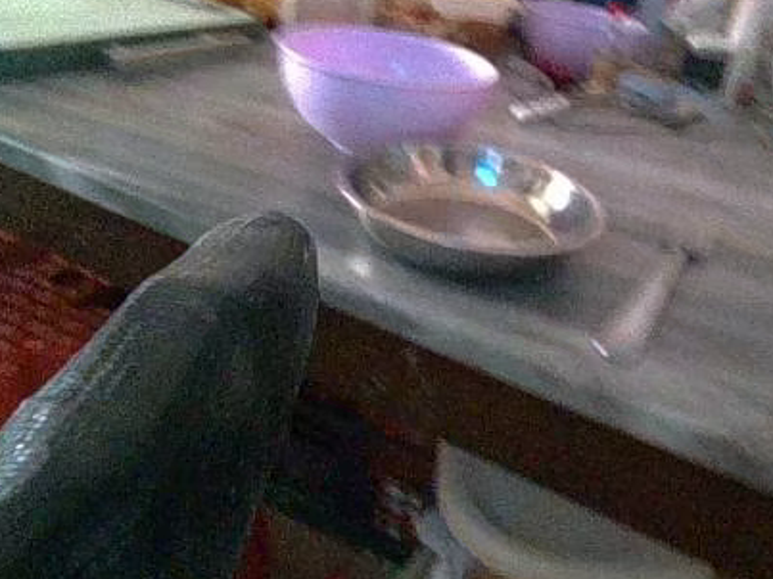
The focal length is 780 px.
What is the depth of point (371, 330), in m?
0.36
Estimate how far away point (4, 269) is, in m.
0.72
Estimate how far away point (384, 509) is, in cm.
98.6
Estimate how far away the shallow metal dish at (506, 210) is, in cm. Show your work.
Physical size ~ 12.6 cm
Edges: (352, 204), (603, 215)
Apparent size = sqrt((603 - 352)**2 + (215 - 204)**2) = 251 px
Depth = focal length * physical size / apparent size = 780 * 12.6 / 251 = 39.2 cm
